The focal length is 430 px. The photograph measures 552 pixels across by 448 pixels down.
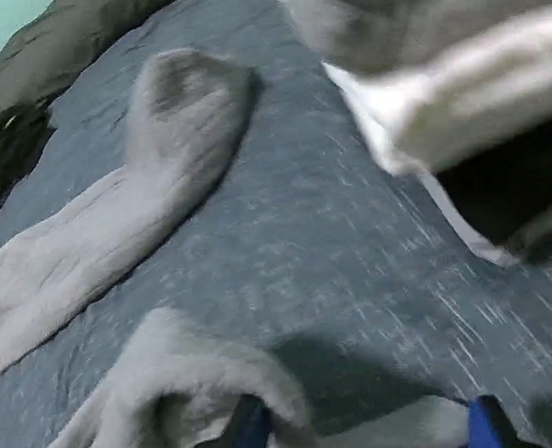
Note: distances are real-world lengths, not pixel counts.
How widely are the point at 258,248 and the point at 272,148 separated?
97 mm

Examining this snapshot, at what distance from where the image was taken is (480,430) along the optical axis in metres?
0.091

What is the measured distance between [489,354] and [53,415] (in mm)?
377

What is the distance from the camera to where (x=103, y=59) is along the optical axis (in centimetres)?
85.6

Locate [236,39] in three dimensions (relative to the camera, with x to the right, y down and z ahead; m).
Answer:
(-0.062, -0.246, 0.534)

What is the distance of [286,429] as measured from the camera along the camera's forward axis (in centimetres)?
12.0

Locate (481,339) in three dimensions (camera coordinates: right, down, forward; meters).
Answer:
(0.091, 0.051, 0.171)

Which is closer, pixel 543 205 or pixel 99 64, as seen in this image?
pixel 543 205

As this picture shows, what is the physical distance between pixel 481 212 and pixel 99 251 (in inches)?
13.01

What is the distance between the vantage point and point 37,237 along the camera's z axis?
1.536ft

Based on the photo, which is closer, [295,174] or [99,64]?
[295,174]

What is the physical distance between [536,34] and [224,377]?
0.142 metres

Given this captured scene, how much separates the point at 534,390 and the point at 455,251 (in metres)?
0.082

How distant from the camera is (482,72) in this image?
4.50 inches

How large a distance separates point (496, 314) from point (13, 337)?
0.482 meters

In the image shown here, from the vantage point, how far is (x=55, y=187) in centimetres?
60.1

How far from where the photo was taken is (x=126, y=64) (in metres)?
0.749

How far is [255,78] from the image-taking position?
43.5 centimetres

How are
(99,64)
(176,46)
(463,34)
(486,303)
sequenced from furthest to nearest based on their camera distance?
1. (99,64)
2. (176,46)
3. (486,303)
4. (463,34)

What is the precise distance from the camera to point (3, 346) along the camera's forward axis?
41.9 cm

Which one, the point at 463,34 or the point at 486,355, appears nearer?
the point at 463,34

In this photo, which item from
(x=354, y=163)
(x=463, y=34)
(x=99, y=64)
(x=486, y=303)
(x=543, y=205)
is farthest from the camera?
(x=99, y=64)

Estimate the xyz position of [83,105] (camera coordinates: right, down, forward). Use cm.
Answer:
(-38.0, -23.9, 75.6)
